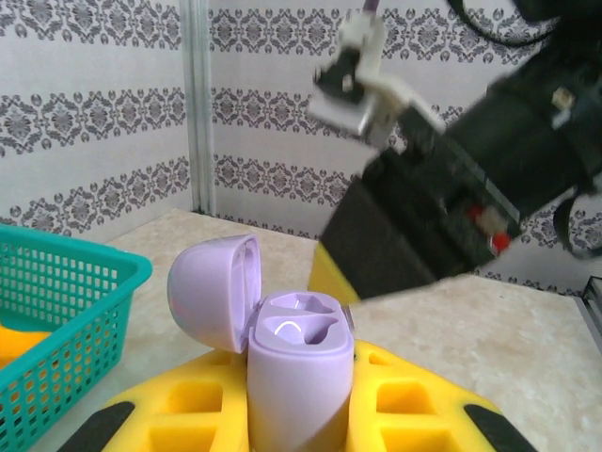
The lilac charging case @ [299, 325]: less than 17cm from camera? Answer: yes
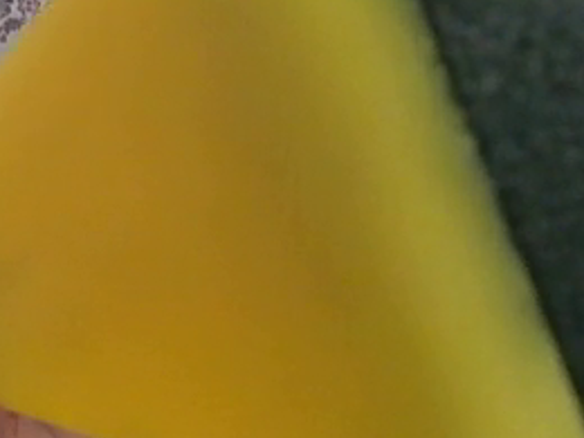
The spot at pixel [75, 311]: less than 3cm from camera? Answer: no
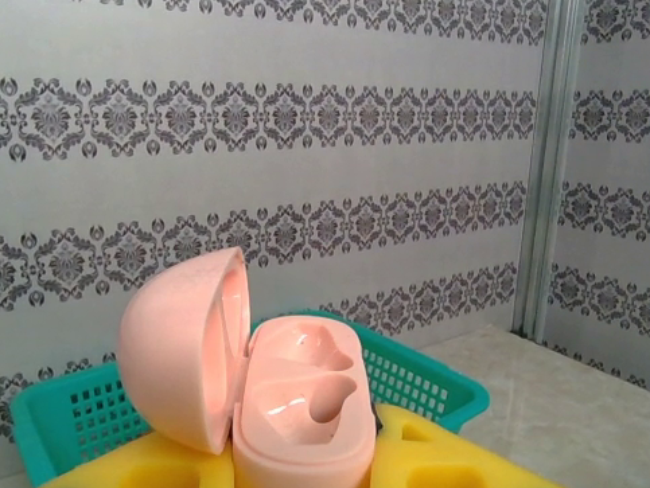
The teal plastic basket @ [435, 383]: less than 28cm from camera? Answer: no
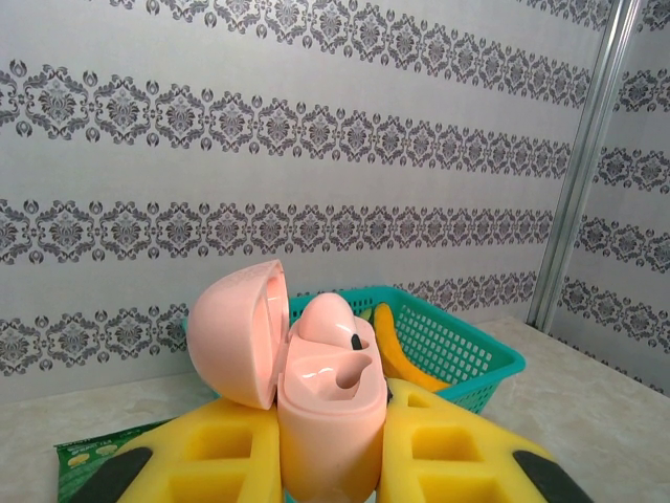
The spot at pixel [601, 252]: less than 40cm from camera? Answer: no
